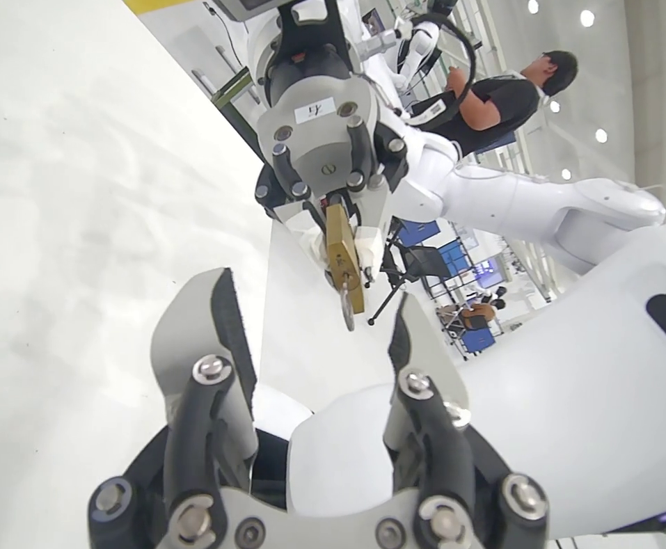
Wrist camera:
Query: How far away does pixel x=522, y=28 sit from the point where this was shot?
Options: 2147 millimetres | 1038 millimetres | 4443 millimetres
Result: 4443 millimetres
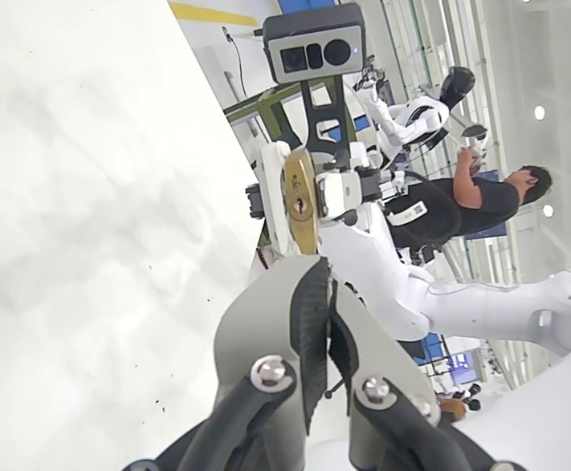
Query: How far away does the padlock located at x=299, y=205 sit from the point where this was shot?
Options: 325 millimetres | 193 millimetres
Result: 193 millimetres
